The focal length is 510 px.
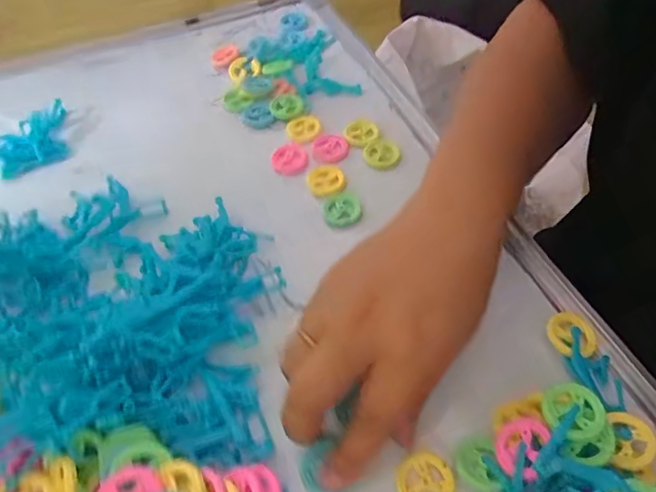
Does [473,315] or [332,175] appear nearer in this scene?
[473,315]

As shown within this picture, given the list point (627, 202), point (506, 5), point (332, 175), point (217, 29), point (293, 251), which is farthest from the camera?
point (506, 5)

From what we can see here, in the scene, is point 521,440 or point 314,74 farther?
point 314,74

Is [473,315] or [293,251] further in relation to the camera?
[293,251]

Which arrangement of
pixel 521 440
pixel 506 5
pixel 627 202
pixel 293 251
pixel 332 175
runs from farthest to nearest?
pixel 506 5
pixel 627 202
pixel 332 175
pixel 293 251
pixel 521 440

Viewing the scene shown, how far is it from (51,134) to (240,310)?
26.3 cm

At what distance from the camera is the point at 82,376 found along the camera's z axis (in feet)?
0.908

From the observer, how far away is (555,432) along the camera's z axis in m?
0.238

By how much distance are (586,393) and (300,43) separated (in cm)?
41.5

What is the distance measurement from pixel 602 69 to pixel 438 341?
11.72 inches

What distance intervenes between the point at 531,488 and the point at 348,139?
28.8 centimetres

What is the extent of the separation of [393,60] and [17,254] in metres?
0.514

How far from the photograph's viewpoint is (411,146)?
416mm

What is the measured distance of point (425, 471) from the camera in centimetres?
26.1

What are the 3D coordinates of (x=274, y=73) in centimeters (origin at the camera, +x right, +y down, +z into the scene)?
(-4.9, -15.9, 47.8)

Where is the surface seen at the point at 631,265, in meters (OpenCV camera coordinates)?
(0.284, 0.018, 0.465)

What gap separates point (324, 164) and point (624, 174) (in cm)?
27.1

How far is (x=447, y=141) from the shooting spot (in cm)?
30.4

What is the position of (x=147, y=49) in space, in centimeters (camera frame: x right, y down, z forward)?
(-18.3, -20.0, 53.2)

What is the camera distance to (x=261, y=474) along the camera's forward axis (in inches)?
10.03

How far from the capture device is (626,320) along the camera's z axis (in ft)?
1.547

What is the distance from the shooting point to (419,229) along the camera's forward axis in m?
0.262

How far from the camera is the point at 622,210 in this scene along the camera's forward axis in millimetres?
457
